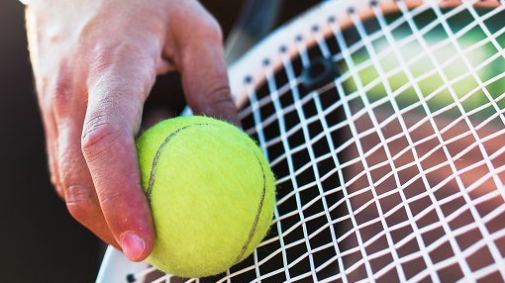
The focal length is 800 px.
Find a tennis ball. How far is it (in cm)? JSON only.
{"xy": [204, 194], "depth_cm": 33.5}
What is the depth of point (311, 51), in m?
0.436
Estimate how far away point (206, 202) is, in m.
0.334
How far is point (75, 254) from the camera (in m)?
0.473
